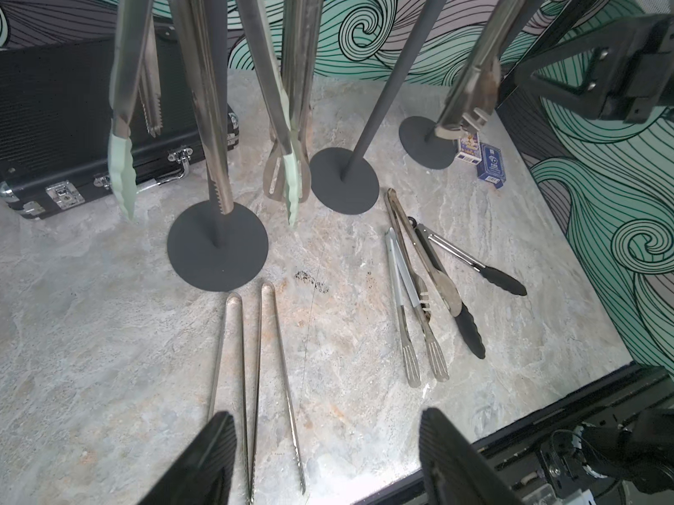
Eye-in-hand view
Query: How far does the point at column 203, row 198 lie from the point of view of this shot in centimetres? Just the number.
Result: 44.1
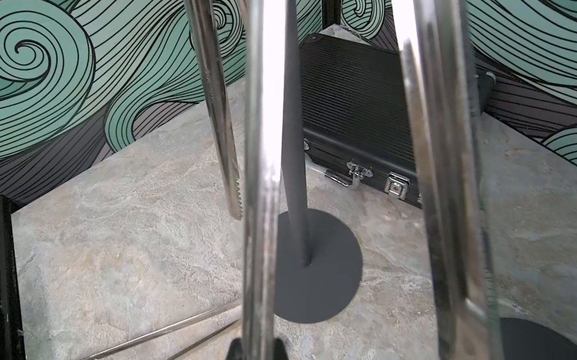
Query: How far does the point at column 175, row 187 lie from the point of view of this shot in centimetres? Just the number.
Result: 49.0
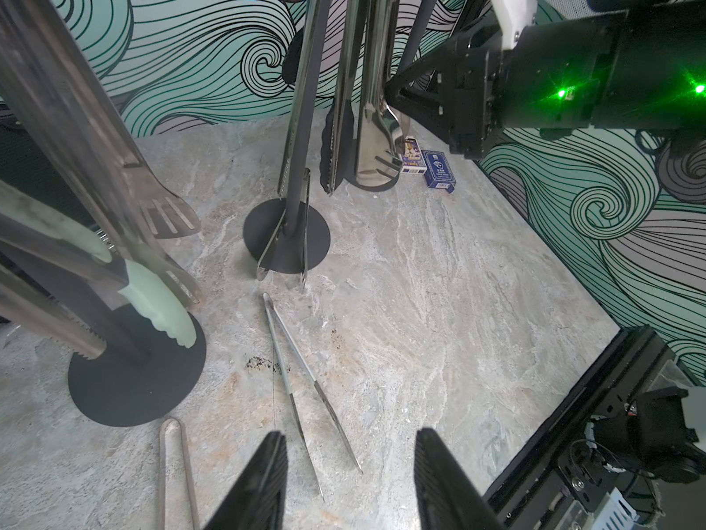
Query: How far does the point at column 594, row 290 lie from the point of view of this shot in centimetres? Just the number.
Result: 68.9
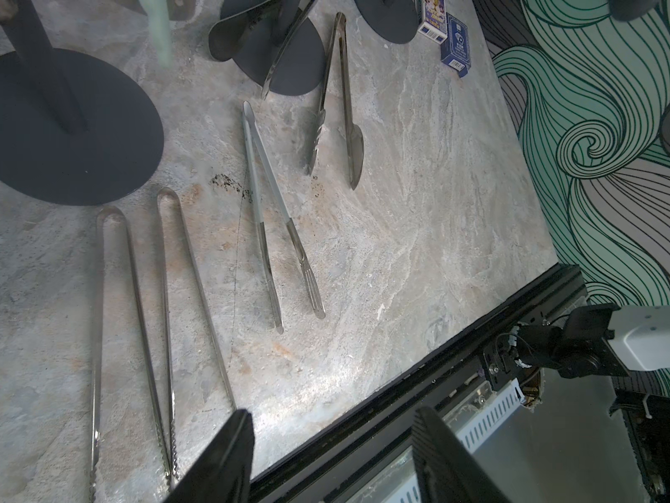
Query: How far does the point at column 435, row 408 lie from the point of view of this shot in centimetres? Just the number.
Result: 40.2
